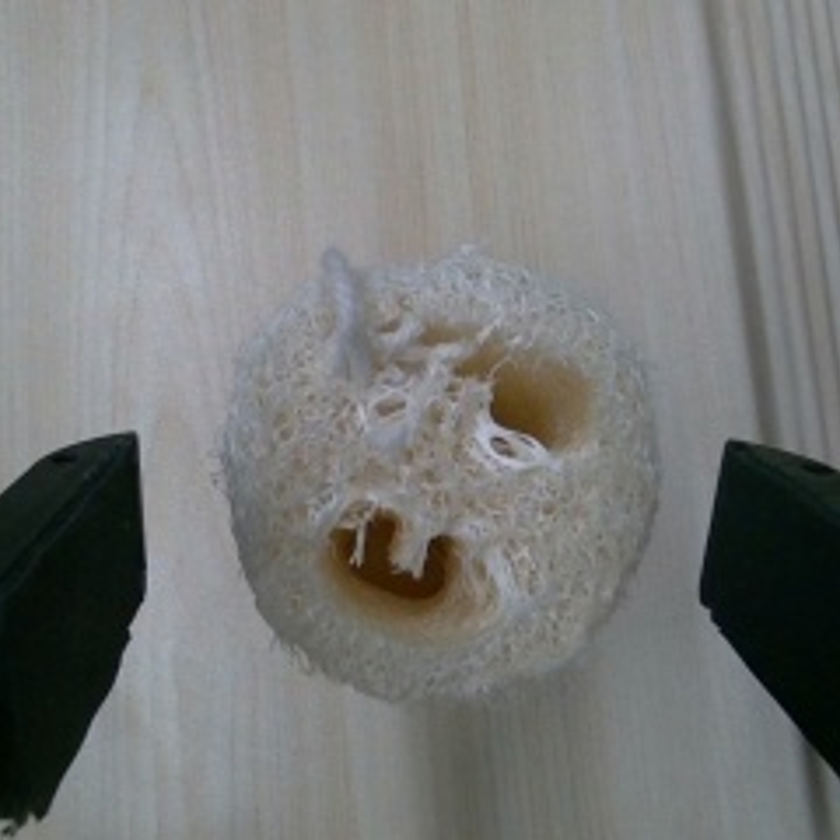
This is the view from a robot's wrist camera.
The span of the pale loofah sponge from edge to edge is 0.058 m.
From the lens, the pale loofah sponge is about 0.099 m away.
